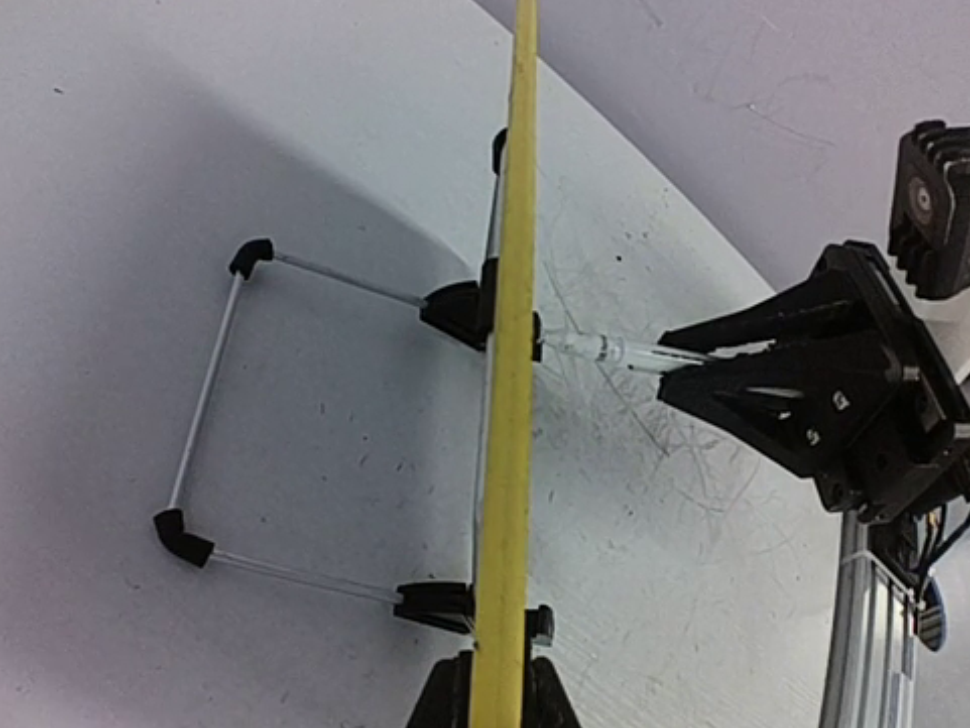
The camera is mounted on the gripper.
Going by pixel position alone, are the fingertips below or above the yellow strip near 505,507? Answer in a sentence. In the camera image, the fingertips are below the yellow strip near 505,507.
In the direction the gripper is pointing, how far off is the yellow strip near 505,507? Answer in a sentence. Looking down the gripper's axis, the fingertips are behind the yellow strip near 505,507 by 6mm.
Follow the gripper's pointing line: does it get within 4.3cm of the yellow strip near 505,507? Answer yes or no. yes
